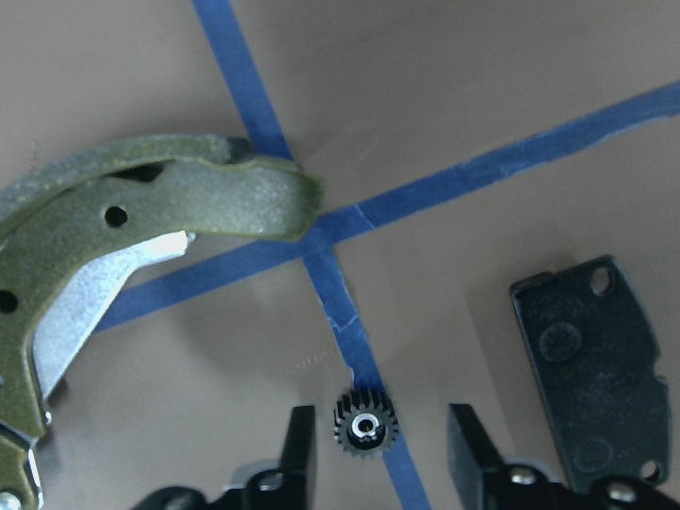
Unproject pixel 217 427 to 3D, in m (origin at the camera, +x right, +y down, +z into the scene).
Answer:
(-0.045, 0.061, 0.173)

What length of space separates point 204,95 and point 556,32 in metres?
0.108

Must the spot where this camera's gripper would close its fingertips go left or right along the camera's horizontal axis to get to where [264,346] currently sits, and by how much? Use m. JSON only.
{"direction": "left", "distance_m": 0.039}

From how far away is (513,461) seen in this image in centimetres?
18.1

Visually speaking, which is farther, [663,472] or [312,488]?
[663,472]

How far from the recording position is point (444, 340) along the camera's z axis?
169 mm

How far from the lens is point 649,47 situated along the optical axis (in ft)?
0.494

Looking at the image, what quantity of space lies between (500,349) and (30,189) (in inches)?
5.94

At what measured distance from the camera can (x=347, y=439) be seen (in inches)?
6.51

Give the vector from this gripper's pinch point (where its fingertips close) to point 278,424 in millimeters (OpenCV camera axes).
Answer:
(-35, 2, 14)

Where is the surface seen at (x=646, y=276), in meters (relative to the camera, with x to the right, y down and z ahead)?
(0.103, 0.008, 0.167)

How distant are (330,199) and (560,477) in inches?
5.24

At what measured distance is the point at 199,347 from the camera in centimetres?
16.6

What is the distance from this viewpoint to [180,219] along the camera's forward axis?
13.3 centimetres

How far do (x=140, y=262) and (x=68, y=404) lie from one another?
0.215ft

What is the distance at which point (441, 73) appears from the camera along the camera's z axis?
0.492ft

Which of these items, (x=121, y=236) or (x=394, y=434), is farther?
(x=394, y=434)

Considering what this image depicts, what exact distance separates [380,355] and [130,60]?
12.2 centimetres

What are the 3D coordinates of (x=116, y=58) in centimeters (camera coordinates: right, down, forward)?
(-6.8, -5.8, 14.5)

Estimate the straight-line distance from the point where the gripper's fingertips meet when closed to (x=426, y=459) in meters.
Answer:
0.031

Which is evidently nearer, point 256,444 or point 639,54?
point 639,54

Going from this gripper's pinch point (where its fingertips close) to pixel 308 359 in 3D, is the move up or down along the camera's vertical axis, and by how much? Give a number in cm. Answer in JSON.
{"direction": "up", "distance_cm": 2.2}

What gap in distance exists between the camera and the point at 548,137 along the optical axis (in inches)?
6.12

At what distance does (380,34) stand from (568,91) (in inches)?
2.41

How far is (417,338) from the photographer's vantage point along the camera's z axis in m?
0.169
